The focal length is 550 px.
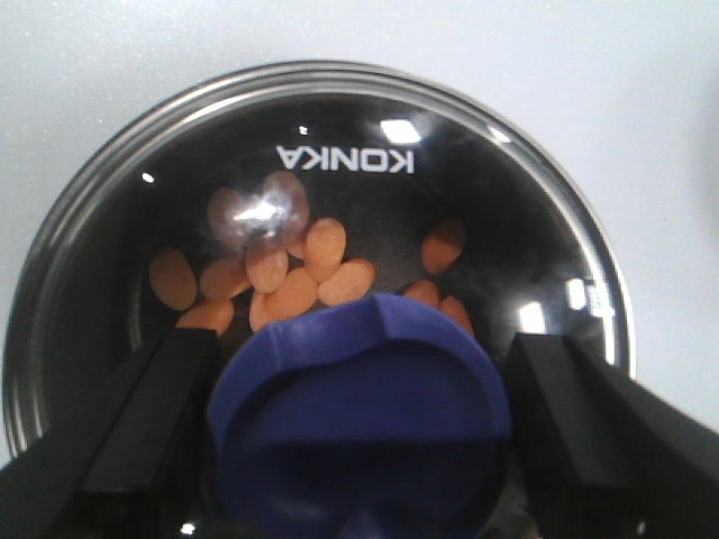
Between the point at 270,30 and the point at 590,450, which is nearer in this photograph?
the point at 590,450

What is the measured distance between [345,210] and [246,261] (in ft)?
0.149

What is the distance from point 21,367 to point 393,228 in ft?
0.464

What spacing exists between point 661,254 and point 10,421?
0.874 ft

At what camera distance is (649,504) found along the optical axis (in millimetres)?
73

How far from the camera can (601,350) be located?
6.73 inches

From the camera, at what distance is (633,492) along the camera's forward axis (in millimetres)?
73

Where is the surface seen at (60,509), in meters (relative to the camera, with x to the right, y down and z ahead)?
(-0.034, 0.030, 0.063)

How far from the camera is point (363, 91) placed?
0.148 meters

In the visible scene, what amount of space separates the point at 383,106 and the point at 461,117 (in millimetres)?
23

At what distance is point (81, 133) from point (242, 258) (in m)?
0.082

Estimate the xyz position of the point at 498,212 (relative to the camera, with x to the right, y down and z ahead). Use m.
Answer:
(0.049, -0.011, 0.198)

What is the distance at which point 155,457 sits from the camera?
7.3 cm

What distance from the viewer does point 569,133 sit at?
0.836 ft

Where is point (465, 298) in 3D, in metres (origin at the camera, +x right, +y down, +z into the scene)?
(0.044, 0.023, 0.230)

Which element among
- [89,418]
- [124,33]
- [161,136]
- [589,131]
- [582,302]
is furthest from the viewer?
[589,131]

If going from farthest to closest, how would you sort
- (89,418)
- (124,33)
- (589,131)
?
(589,131), (124,33), (89,418)

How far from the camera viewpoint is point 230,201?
221 millimetres

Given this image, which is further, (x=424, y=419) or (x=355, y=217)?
(x=355, y=217)

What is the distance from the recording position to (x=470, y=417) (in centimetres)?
9.2

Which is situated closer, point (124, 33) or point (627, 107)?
point (124, 33)

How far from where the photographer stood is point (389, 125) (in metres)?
0.189

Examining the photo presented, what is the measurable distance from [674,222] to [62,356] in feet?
0.858
